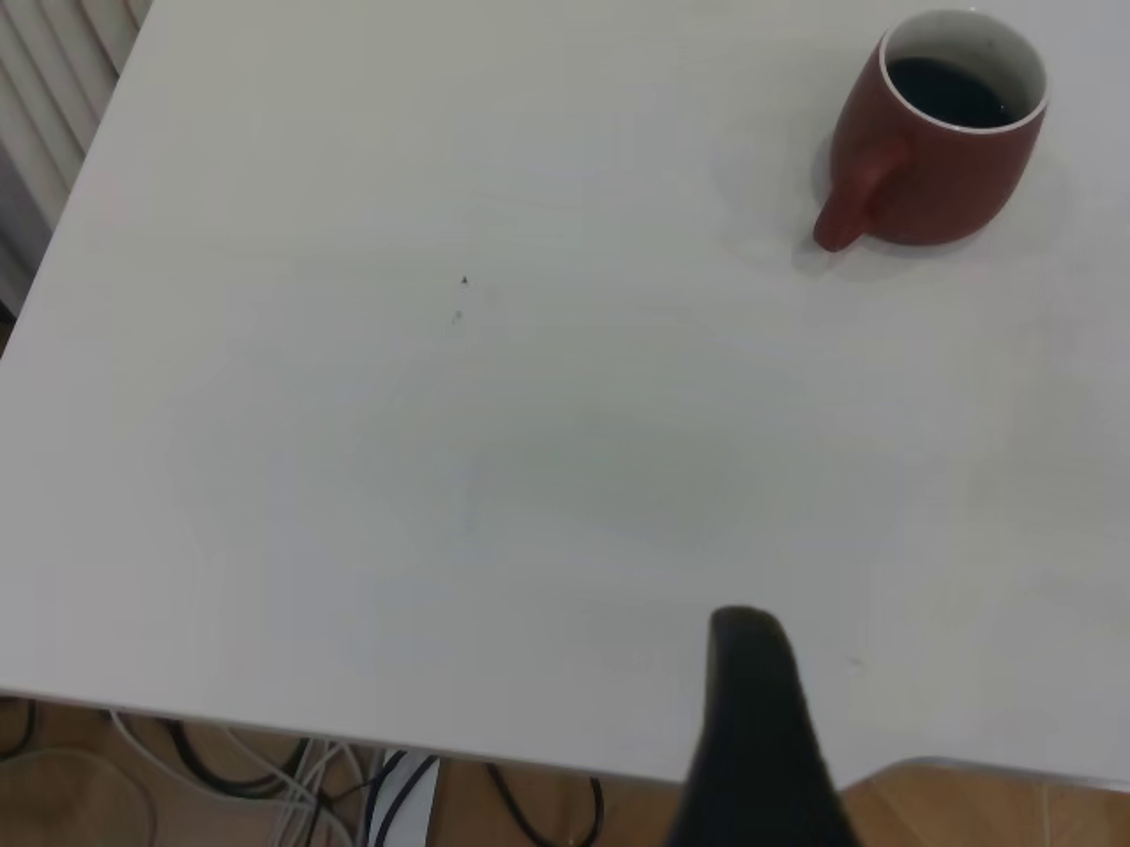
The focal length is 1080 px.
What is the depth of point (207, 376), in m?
0.534
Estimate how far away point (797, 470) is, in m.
0.511
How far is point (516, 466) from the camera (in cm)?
51.3
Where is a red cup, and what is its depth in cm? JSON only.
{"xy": [920, 177], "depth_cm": 51.0}
